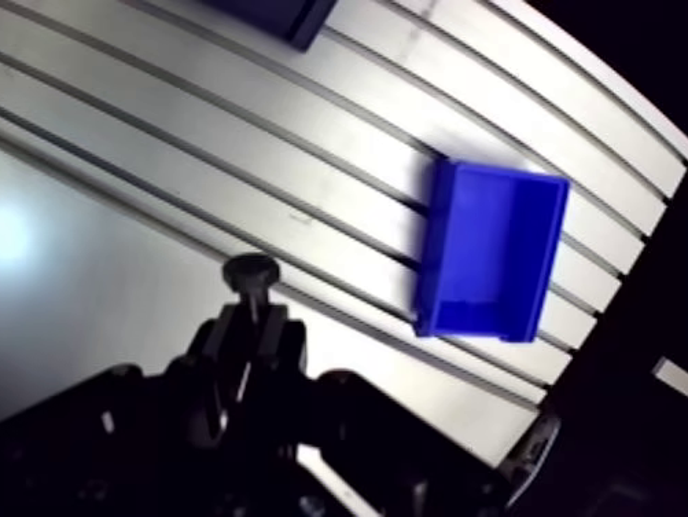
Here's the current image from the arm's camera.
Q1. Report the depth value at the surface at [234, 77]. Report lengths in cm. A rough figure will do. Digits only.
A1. 44

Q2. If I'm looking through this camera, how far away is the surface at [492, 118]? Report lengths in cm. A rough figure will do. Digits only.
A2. 46

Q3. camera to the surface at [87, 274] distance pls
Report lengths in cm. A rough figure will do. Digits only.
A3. 47

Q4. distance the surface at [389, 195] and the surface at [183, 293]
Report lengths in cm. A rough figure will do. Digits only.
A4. 21

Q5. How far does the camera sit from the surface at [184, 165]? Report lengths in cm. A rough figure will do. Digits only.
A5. 46

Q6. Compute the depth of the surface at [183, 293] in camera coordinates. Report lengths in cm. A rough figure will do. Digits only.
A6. 48

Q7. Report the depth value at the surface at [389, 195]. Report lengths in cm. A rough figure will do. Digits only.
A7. 49

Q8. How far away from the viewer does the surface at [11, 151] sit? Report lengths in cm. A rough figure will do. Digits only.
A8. 43

